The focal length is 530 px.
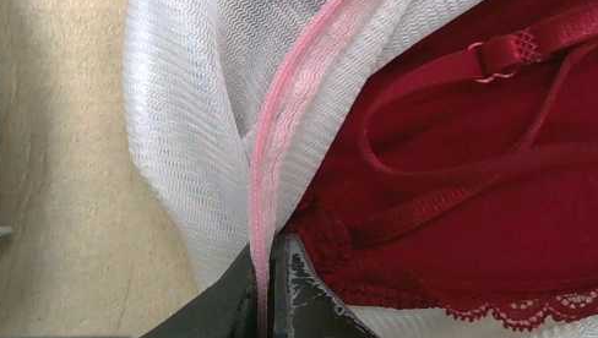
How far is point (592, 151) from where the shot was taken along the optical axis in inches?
5.13

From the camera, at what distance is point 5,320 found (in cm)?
14.6

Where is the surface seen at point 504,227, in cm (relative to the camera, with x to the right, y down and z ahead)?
(5.2, 1.5, 13.2)

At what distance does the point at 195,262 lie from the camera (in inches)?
5.80

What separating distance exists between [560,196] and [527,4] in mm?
52

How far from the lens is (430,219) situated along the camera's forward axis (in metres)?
0.136

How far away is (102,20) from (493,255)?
13.0 centimetres

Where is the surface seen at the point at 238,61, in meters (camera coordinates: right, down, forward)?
(-0.016, -0.028, 0.137)

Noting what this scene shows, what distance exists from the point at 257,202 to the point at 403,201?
4.3 cm

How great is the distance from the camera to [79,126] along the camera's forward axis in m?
0.155

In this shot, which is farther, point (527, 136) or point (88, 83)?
point (88, 83)

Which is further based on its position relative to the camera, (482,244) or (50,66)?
(50,66)

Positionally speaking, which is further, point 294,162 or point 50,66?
point 50,66

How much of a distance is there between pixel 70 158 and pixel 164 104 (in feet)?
0.124

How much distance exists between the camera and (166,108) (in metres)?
0.138

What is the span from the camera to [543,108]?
135mm

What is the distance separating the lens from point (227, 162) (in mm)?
131

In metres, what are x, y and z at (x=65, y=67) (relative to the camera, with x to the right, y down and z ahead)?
(-0.069, -0.030, 0.155)

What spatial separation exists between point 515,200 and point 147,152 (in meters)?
0.097

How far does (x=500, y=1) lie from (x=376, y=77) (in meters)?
0.040

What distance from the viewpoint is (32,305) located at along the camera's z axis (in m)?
0.148
